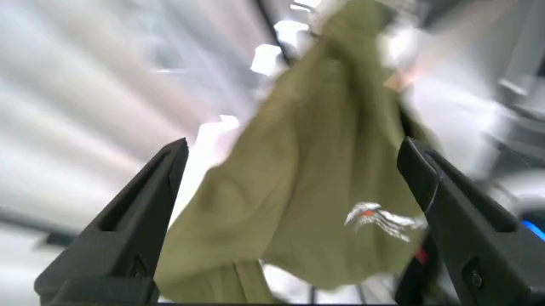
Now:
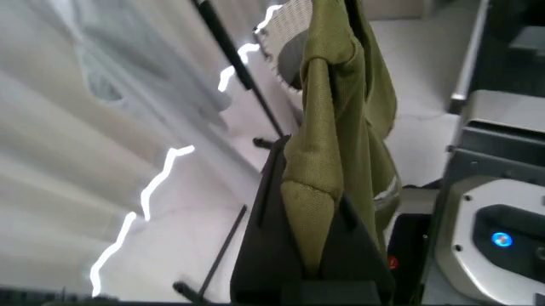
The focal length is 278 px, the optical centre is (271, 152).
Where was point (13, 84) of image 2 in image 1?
[63, 53]
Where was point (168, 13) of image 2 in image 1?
out of view
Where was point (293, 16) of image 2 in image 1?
out of view
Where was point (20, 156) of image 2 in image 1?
[69, 121]
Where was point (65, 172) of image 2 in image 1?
[106, 137]
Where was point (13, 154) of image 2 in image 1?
[63, 118]
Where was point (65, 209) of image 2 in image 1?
[106, 172]
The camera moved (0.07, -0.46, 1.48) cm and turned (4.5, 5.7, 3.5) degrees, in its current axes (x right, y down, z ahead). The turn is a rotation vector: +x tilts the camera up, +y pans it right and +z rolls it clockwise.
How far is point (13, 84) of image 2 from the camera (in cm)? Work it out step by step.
Match in image 1: (63, 53)
Lens distortion: too large to triangulate
Estimated depth ≈ 86.2 cm
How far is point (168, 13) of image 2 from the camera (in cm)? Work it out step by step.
Match in image 1: out of view, so can't triangulate
Estimated depth ≈ 125.3 cm
